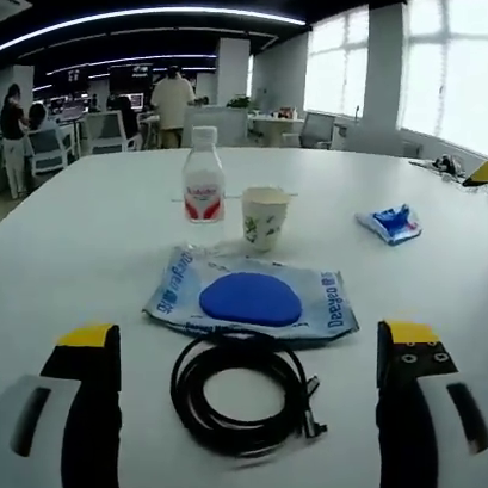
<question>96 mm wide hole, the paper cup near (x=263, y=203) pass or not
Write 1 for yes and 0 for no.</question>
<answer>1</answer>
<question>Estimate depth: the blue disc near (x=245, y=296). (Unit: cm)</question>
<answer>27 cm.</answer>
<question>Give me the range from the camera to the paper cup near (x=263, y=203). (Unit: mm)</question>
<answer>331 mm.</answer>
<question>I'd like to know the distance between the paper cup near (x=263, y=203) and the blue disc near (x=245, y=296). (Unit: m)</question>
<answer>0.12 m.</answer>
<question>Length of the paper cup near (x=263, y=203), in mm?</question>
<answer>95 mm.</answer>
